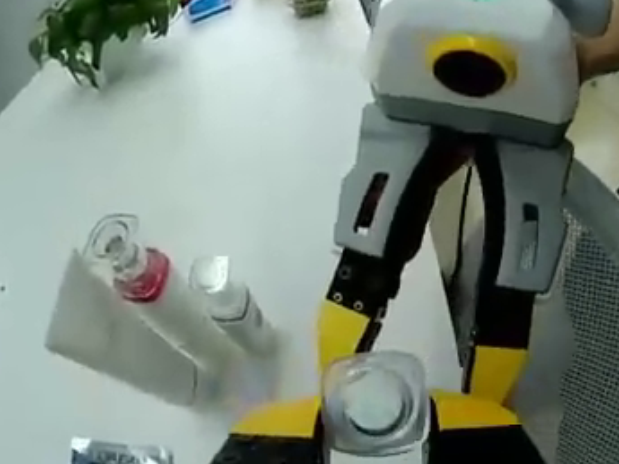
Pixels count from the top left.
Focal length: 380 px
depth to the spot at (605, 81): 182 cm
depth to the spot at (230, 94): 63 cm
depth to the spot at (601, 15): 8 cm
depth to the spot at (101, 113): 68 cm
depth to the spot at (372, 289): 15 cm
depth to the spot at (591, 86): 179 cm
